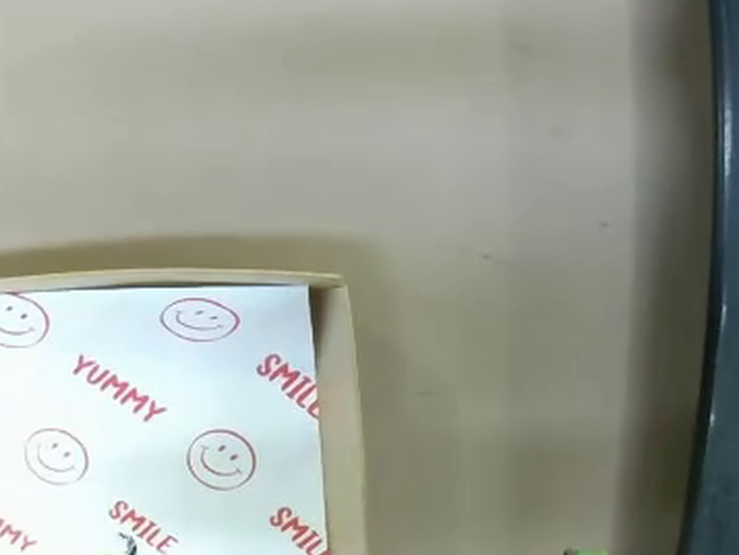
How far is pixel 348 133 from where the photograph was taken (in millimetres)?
171

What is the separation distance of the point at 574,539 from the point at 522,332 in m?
0.063

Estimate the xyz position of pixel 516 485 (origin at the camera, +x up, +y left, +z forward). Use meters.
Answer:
(-0.054, -0.039, 0.191)

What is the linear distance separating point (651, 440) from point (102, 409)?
5.70 inches

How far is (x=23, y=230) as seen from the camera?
175 mm

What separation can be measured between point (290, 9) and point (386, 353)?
8.5cm

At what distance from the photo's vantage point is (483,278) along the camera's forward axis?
7.04 inches

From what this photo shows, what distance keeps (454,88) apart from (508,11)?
22mm

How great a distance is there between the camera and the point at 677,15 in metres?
0.165

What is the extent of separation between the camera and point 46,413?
0.180 m

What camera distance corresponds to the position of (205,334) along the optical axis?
6.91 inches

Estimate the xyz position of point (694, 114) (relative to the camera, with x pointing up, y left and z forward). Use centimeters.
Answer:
(4.1, -7.9, 17.0)

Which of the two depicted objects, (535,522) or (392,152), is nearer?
(392,152)

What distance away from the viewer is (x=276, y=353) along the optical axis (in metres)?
0.181

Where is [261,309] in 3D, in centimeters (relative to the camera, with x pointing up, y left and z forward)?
(-0.7, 2.5, 17.1)

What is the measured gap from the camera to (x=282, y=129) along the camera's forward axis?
0.171 meters

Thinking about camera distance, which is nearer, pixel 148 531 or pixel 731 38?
pixel 731 38

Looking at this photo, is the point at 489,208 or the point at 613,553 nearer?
the point at 489,208

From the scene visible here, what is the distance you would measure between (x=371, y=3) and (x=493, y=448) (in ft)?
0.373

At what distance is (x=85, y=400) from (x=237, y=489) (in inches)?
1.83

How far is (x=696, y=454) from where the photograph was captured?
183 mm
